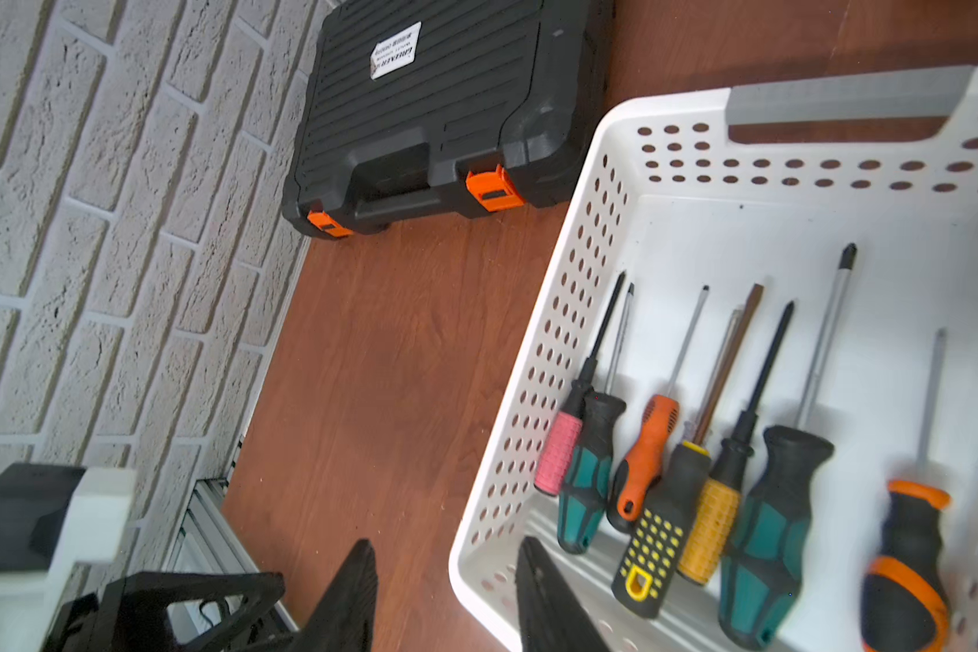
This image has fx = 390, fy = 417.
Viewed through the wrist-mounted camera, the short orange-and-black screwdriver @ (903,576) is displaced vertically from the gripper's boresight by 0.079 meters down.
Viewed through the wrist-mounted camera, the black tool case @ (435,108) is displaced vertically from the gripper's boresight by 0.103 meters up.
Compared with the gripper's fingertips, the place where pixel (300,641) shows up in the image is lower.
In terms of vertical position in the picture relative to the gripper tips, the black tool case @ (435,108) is further up.
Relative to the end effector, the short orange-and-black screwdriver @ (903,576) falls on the right.
